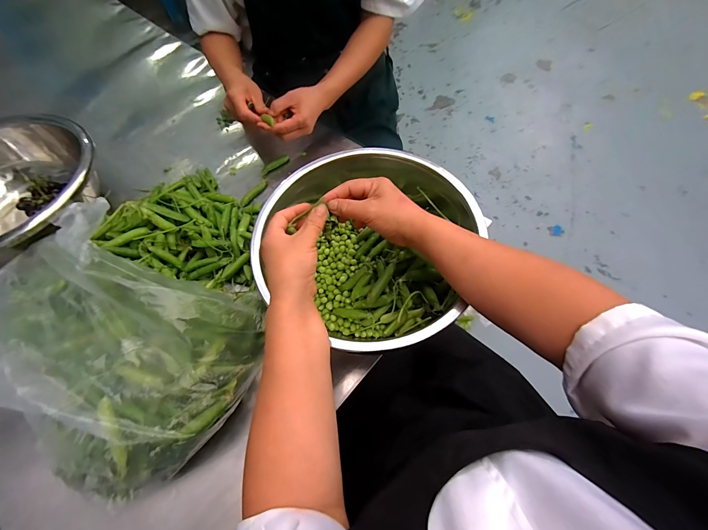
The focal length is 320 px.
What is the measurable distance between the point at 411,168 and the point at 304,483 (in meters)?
0.413

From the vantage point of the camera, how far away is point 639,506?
17.7 centimetres

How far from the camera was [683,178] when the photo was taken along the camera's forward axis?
1.352 meters

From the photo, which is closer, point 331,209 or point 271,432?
point 271,432

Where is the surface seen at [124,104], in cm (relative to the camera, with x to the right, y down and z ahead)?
(-53.0, -37.1, 72.8)

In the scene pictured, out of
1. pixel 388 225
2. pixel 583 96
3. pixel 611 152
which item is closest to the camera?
pixel 388 225

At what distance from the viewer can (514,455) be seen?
9.04 inches

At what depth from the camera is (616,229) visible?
1256 mm

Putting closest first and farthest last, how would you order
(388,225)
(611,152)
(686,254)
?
(388,225) < (686,254) < (611,152)

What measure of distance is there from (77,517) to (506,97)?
1.975m

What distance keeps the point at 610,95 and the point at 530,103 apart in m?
0.345

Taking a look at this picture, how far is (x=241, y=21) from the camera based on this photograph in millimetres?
690

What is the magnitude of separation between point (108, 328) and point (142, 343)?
0.169 ft

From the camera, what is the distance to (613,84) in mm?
1476

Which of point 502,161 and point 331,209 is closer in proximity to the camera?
point 331,209

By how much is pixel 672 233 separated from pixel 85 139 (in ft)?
5.921

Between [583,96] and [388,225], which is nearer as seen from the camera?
[388,225]

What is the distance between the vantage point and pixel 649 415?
21.3cm

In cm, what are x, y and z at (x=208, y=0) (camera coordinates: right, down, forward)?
(-28.6, -52.1, 62.1)

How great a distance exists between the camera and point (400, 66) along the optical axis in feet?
5.497

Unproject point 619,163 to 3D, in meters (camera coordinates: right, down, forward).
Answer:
(1.111, -0.425, 1.321)

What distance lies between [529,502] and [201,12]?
900 millimetres

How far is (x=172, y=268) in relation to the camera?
529 mm
